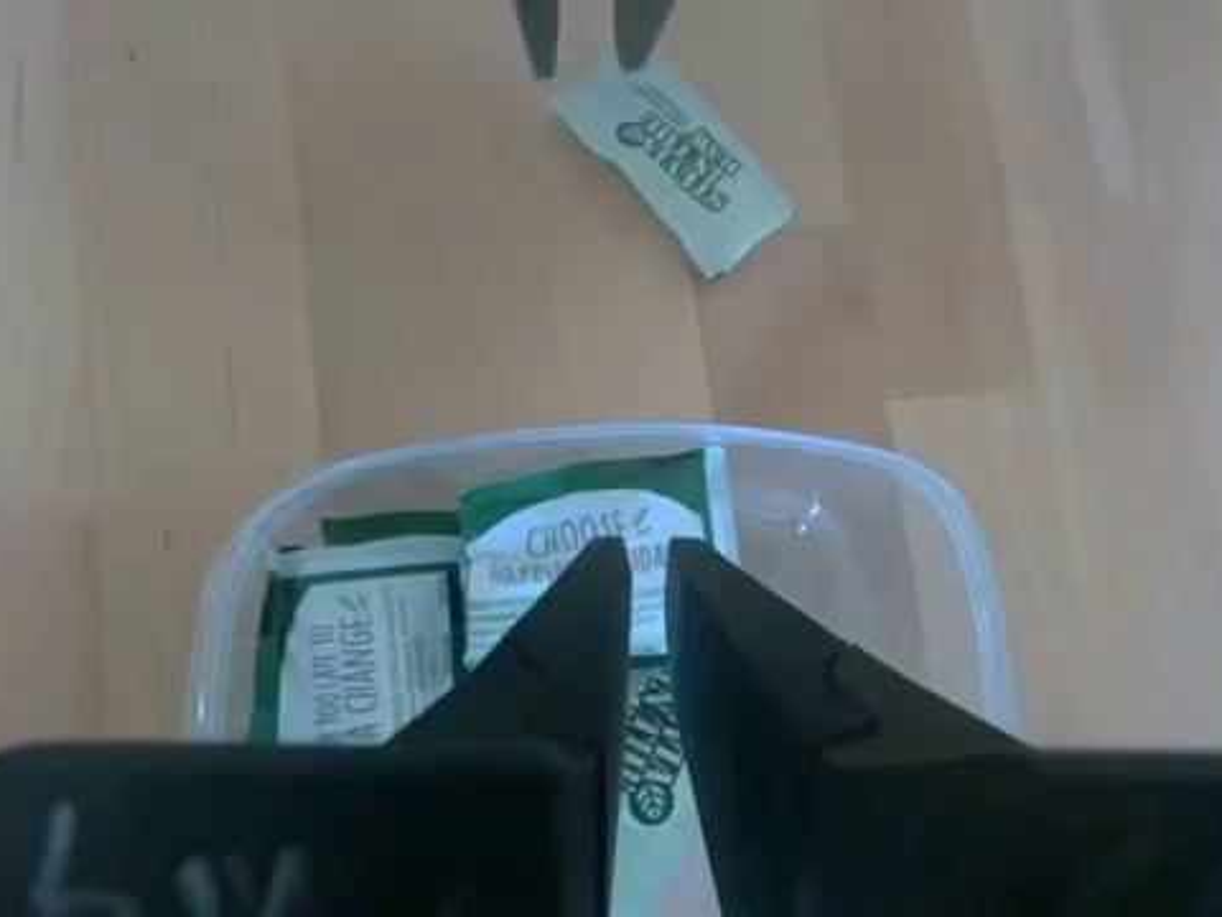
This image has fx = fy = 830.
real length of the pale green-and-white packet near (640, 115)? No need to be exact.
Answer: 0.06 m
